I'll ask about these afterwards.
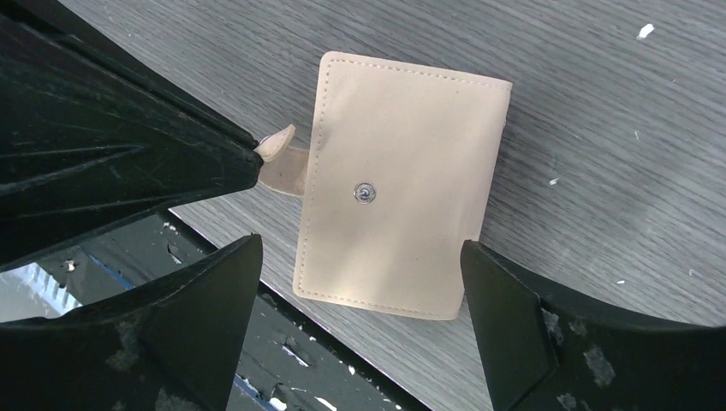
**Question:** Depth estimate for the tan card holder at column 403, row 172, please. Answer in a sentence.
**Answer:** It's roughly 14.7 centimetres from the lens.

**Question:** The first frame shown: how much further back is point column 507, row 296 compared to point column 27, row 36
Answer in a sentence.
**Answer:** It's 2.7 centimetres deeper.

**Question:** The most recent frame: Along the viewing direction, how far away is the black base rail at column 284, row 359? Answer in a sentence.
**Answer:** I'd estimate 21.6 centimetres.

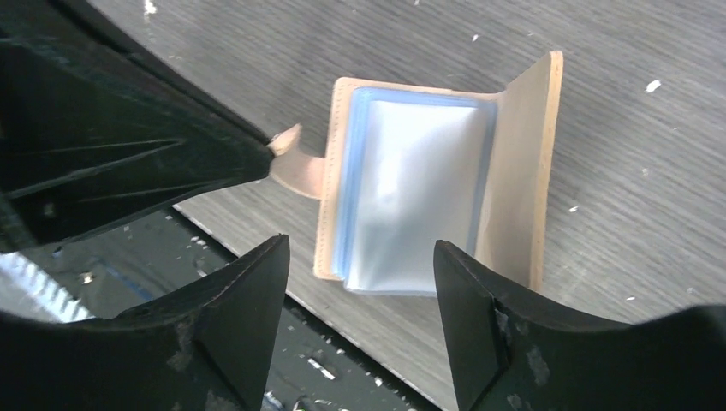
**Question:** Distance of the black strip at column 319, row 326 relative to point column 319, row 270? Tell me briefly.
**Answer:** Roughly 3.5 centimetres in a straight line.

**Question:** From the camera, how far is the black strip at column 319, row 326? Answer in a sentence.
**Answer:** Its depth is about 22.0 centimetres.

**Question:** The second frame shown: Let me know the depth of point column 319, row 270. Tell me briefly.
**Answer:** Close to 21.3 centimetres.

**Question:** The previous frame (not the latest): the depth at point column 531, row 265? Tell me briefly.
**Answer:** 16.1 centimetres from the camera.

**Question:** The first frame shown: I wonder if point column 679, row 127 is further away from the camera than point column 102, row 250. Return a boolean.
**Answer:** false

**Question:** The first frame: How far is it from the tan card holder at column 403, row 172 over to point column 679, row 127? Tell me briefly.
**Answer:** Best guess: 10.3 centimetres.

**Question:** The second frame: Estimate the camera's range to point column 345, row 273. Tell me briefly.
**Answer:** Approximately 19.9 centimetres.

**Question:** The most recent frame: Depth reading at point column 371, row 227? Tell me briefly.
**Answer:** Around 18.8 centimetres.

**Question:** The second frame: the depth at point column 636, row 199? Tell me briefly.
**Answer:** Roughly 16.7 centimetres from the viewpoint.

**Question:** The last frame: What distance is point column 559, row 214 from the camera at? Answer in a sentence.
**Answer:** Point column 559, row 214 sits about 17.6 centimetres away.

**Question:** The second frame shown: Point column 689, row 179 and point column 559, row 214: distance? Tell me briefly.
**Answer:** Best guess: 5.4 centimetres.

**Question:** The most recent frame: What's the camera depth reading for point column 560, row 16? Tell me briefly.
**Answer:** 16.7 centimetres.

